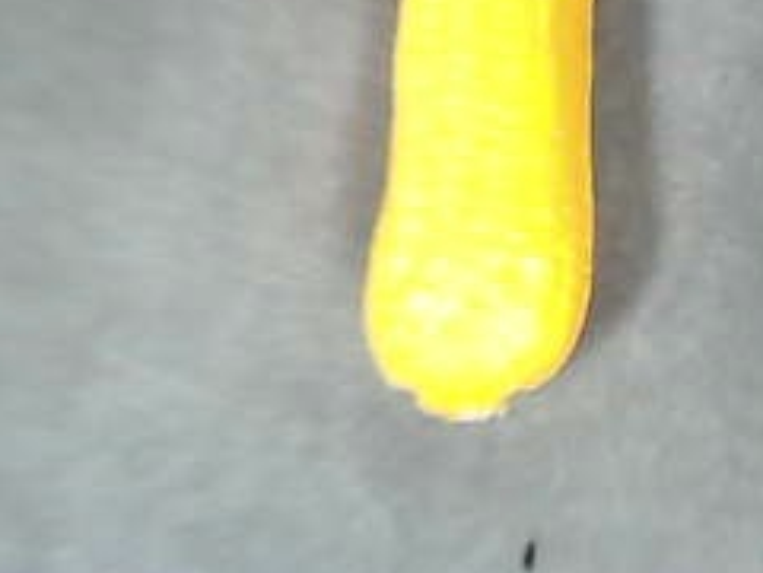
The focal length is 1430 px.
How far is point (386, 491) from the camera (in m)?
0.288
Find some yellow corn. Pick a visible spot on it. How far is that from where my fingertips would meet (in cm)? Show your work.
Where the fingertips would meet: at (421, 351), depth ≈ 13.4 cm
Yellow corn: at (484, 230), depth ≈ 25.7 cm
Ahead = object depth - fingertip depth = 25.7 - 13.4 = 12.3 cm
Right of the fingertips ≈ 1.1 cm
Down from the fingertips ≈ 0.2 cm
Total distance = sqrt(ahead^2 + right^2 + down^2) = sqrt(12.3^2 + 1.1^2 + 0.2^2) = 12.4 cm
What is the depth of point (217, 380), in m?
0.301
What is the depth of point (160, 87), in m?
0.318
